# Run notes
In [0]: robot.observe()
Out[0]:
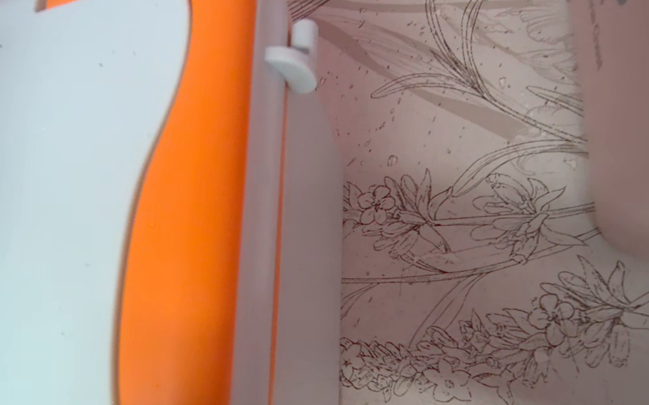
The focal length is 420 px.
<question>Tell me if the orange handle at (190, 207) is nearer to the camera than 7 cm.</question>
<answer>no</answer>
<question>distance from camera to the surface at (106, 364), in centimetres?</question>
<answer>around 9.3 cm</answer>
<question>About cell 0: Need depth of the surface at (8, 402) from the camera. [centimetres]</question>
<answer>around 9.6 cm</answer>
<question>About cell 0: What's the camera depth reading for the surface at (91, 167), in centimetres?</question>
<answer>around 11.1 cm</answer>
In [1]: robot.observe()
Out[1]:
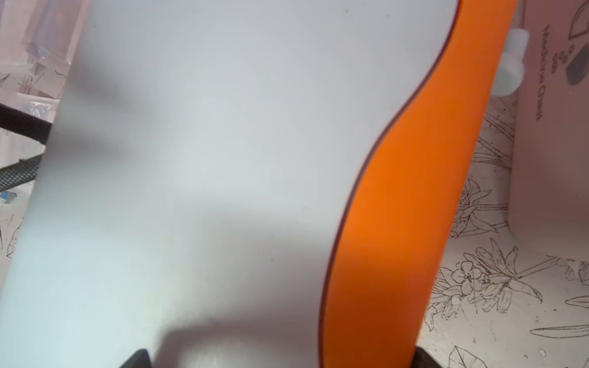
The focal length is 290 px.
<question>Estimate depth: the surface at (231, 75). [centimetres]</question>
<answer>around 9.3 cm</answer>
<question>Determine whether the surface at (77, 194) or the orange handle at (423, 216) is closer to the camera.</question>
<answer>the orange handle at (423, 216)</answer>
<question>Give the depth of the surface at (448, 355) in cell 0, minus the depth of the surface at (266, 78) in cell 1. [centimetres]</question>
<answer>13.0 cm</answer>
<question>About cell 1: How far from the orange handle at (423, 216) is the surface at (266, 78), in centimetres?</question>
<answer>around 5.8 cm</answer>
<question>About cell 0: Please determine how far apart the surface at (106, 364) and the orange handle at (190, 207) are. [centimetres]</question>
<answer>around 4.2 cm</answer>
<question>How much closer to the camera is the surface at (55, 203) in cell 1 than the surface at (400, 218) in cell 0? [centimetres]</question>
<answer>14.3 cm</answer>
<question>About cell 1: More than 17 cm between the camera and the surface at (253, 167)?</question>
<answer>no</answer>
